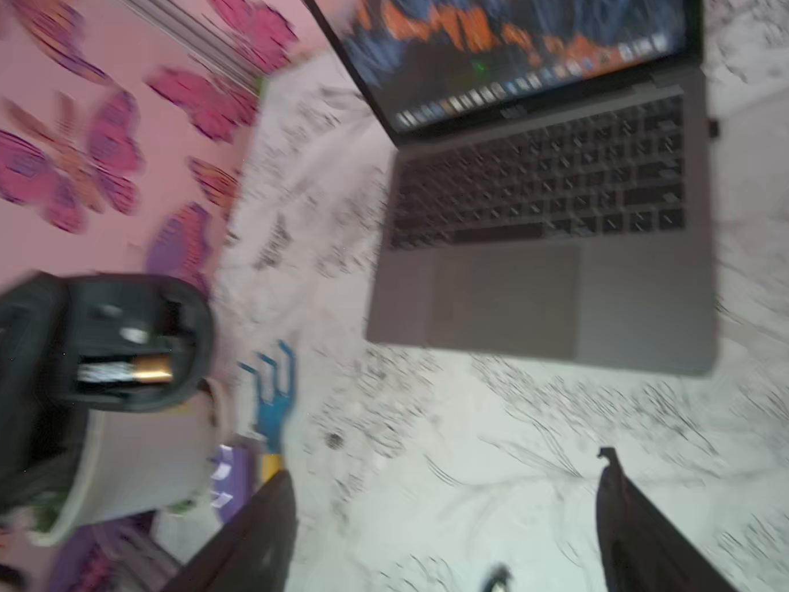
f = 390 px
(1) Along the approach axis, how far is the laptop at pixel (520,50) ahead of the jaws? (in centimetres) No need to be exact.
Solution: 31
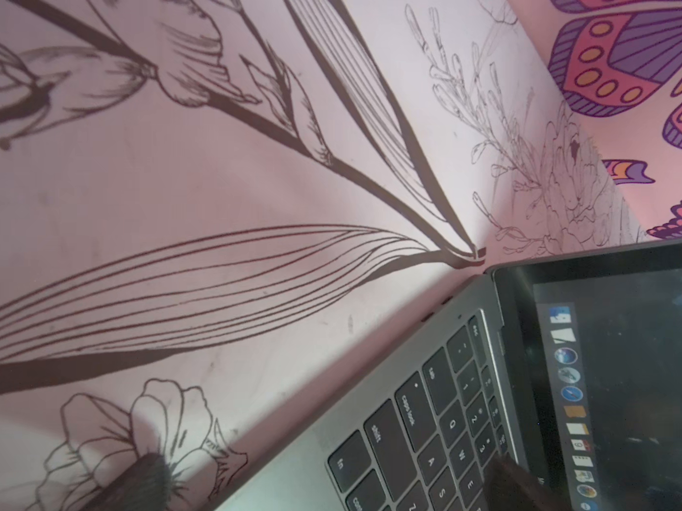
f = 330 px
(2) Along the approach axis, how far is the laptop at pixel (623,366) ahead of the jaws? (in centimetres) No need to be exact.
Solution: 6
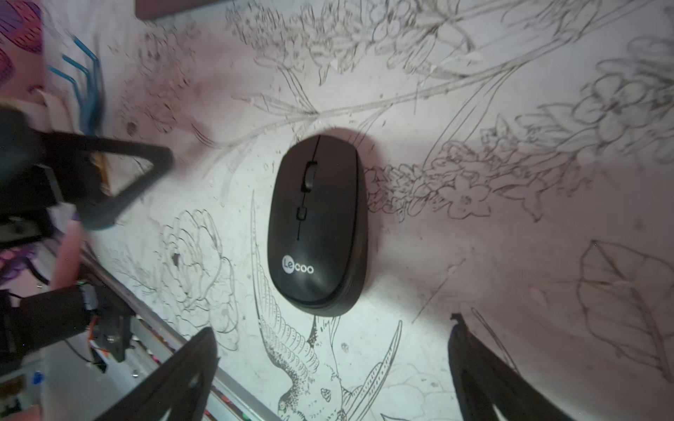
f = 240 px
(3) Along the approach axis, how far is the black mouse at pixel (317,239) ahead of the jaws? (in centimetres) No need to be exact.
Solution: 4
